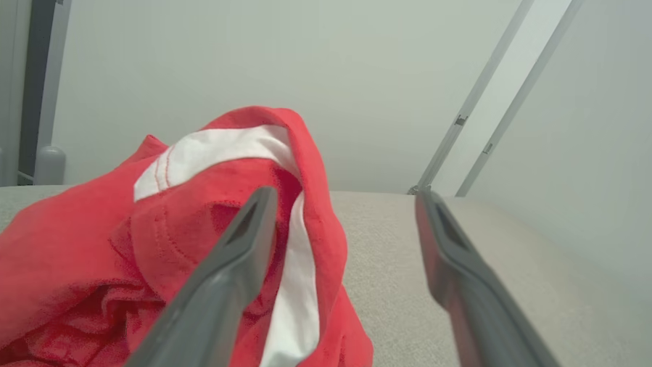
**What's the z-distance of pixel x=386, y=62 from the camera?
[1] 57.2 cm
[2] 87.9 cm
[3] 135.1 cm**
2

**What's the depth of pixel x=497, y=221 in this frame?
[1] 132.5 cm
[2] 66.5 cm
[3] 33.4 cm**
2

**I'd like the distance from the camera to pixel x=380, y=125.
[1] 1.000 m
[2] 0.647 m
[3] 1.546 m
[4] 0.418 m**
1

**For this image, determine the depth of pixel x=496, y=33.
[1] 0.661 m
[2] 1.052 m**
2

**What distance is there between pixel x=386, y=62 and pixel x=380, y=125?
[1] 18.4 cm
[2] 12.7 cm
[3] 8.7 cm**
1

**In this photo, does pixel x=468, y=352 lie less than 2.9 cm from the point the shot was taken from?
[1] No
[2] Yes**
1

